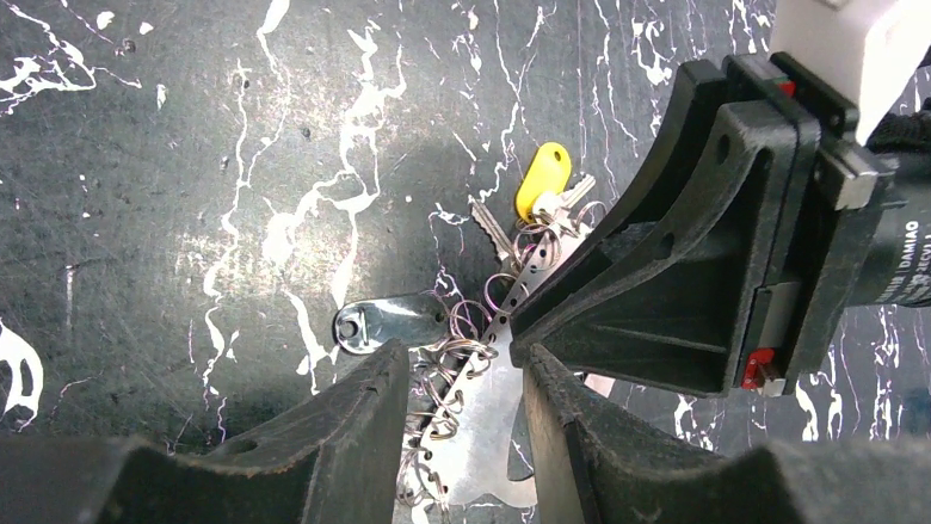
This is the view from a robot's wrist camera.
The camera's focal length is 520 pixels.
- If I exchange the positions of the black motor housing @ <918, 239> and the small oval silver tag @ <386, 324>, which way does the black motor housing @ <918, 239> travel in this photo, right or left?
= left
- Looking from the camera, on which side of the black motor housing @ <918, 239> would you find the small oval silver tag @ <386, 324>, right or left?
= left
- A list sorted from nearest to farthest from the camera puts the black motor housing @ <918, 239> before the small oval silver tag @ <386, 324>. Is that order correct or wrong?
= correct
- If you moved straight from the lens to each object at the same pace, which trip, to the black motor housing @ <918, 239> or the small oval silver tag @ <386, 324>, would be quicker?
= the black motor housing
